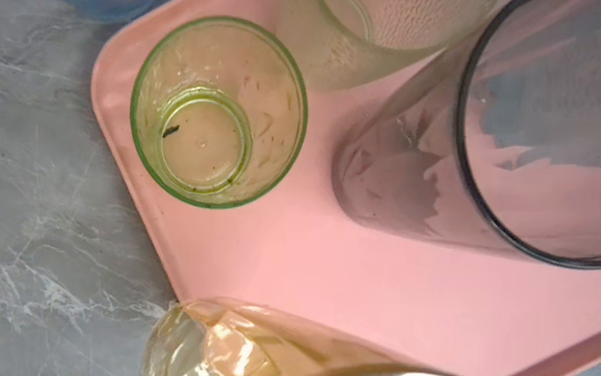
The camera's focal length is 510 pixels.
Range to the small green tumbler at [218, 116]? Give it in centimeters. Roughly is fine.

29 cm

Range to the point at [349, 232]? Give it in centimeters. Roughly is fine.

31 cm

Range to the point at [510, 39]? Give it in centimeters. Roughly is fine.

19 cm

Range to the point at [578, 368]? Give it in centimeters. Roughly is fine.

33 cm

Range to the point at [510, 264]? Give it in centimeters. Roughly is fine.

34 cm

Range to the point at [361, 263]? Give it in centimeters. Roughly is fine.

31 cm

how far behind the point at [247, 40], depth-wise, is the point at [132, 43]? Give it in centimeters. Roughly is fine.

5 cm

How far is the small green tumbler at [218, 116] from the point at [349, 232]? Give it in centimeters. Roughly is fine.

10 cm

